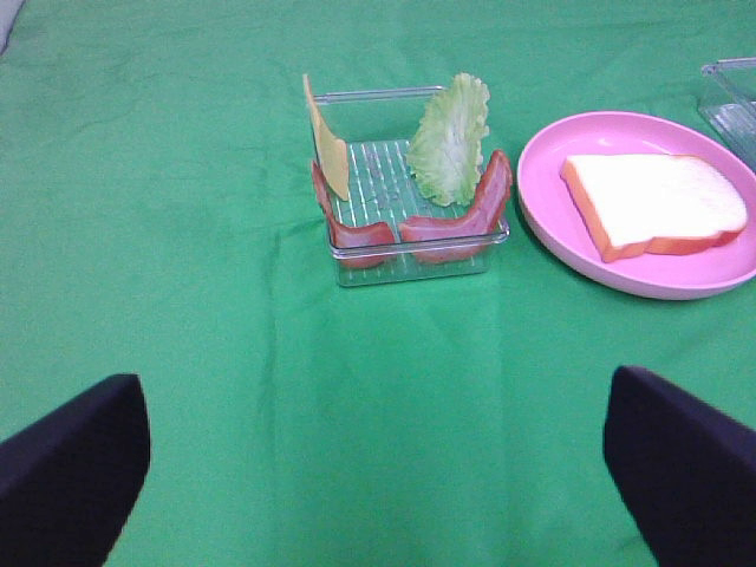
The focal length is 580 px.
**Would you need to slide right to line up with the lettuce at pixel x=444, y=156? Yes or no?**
Yes.

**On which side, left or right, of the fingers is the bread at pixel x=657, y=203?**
Right.

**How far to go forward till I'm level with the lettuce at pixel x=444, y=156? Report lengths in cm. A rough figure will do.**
39 centimeters.

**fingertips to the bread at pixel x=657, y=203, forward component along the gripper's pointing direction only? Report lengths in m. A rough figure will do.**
0.36 meters.

